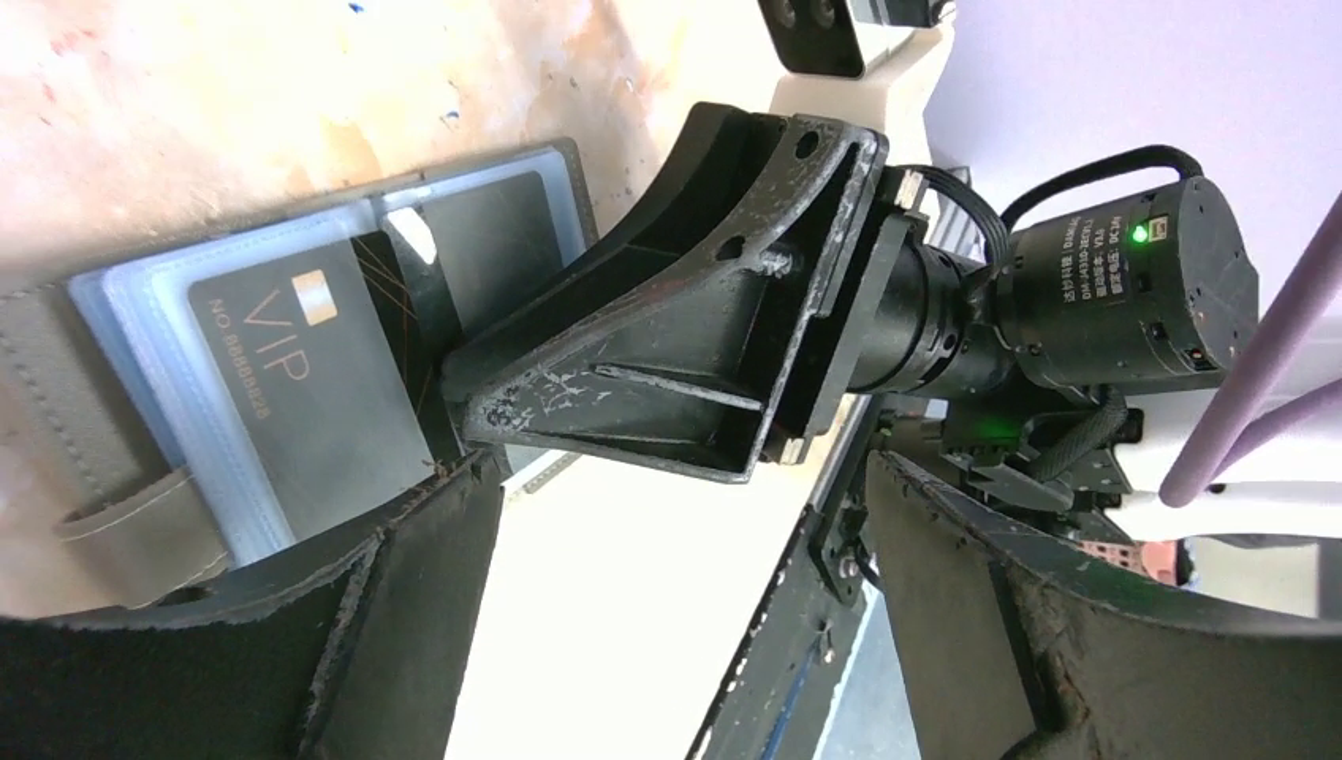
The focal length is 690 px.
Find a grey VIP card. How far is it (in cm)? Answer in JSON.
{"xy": [287, 317], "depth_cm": 14.7}
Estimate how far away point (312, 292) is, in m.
0.15
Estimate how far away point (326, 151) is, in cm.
16.8
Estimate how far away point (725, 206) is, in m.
0.21
